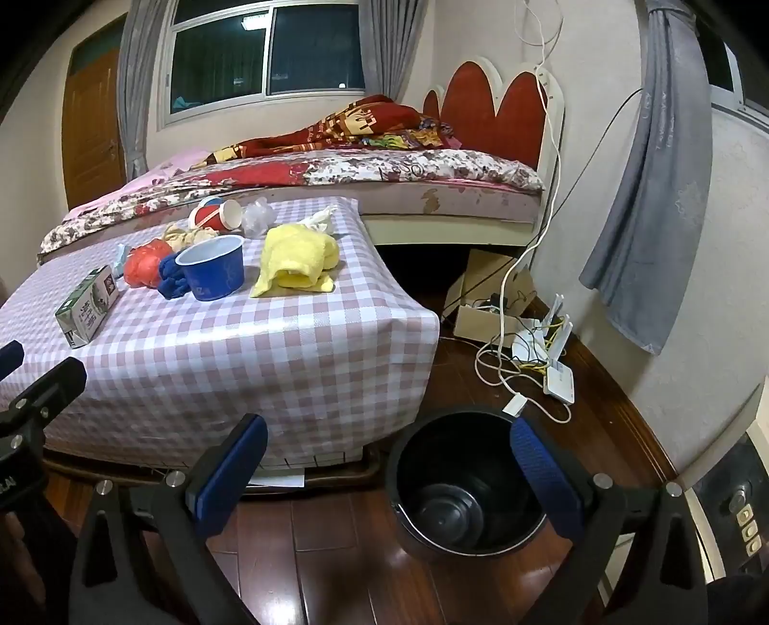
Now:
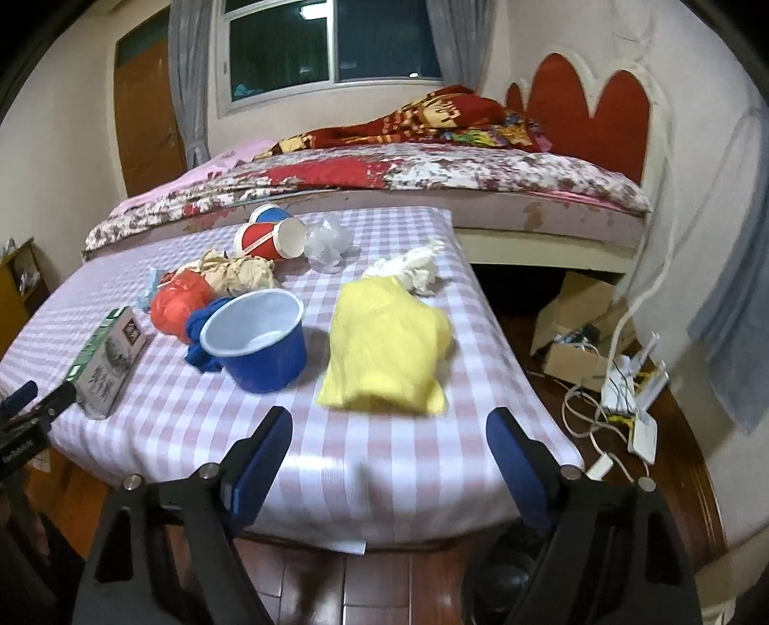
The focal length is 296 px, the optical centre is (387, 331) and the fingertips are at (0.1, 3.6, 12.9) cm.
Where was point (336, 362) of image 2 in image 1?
[263, 271]
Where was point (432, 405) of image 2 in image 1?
[324, 287]
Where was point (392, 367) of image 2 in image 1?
[296, 258]
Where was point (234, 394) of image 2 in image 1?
[194, 303]
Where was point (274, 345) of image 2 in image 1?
[225, 255]
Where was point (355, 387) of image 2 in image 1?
[275, 270]
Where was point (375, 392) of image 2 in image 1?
[286, 269]
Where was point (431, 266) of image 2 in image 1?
[329, 221]
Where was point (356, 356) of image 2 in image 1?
[276, 256]
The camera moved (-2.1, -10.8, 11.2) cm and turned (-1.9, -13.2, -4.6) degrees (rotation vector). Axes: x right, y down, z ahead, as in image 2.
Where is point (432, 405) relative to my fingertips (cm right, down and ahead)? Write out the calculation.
Match in image 1: (324, 287)
Lens distortion: small
Without the rotation = (324, 287) rotated by (1.9, 13.2, 4.6) degrees = (397, 276)
Disparity in y = 276 - 405 = -129 px
Pixels from centre = 276 - 331 = -55 px
Depth = (focal length * move down - pixels from centre * move ahead) / disparity = (296 * (-10.8) - (-55) * 11.2) / (-129) = (-3196.8 - (-616)) / (-129) = -2580.8 / (-129) = 20.0 cm
Right of the camera: about 3.1 cm
Down from the camera: about 5.2 cm
Offset = (right, down, depth) - fingertips = (3.1, 5.2, 20.0) - (0.1, 3.6, 12.9) = (3.0, 1.6, 7.1) cm
Would closing now pinch that exact spot? no
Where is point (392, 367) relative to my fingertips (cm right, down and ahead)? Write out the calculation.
Match in image 1: (296, 258)
Lens distortion: small
Without the rotation = (296, 258) rotated by (1.9, 13.2, 4.6) degrees = (373, 246)
Disparity in y = 246 - 367 = -121 px
Pixels from centre = 246 - 331 = -85 px
Depth = (focal length * move down - pixels from centre * move ahead) / disparity = (296 * (-10.8) - (-85) * 11.2) / (-121) = (-3196.8 - (-952)) / (-121) = -2244.8 / (-121) = 18.6 cm
Right of the camera = (x - centre x) * depth / focal length = (392 - 387) * 18.6 / 296 = 0.3 cm
Down from the camera = (y - centre y) * depth / focal length = (367 - 331) * 18.6 / 296 = 2.3 cm
Offset = (right, down, depth) - fingertips = (0.3, 2.3, 18.6) - (0.1, 3.6, 12.9) = (0.2, -1.3, 5.7) cm
Would closing now pinch that exact spot? no
